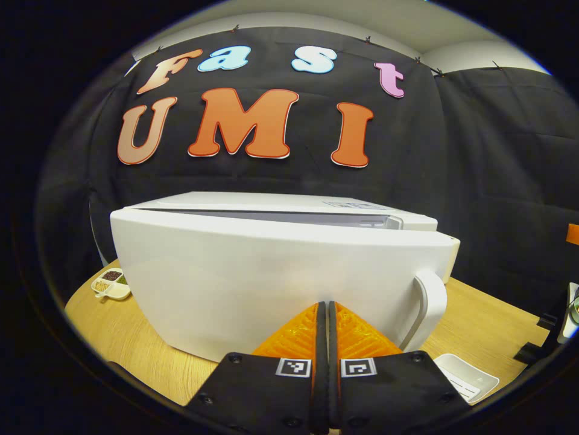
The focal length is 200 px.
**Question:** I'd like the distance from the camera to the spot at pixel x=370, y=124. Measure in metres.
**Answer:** 0.654 metres.

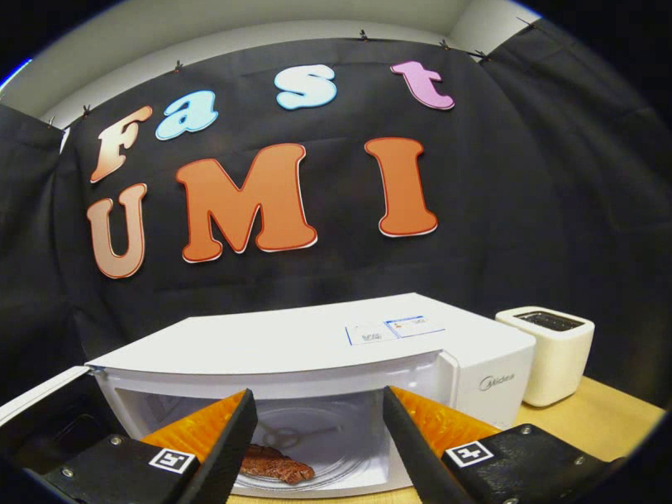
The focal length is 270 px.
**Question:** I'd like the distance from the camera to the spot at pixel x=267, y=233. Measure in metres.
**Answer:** 0.613 metres.

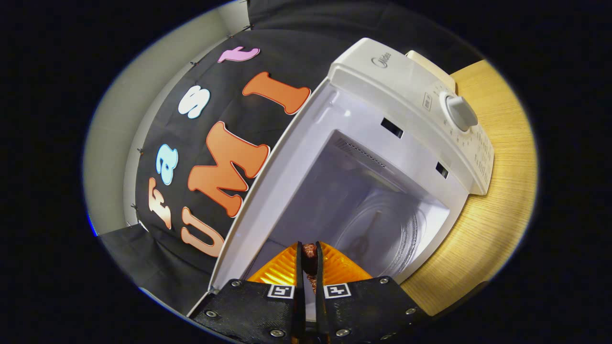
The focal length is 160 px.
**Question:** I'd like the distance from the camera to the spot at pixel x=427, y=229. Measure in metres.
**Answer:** 0.131 metres.

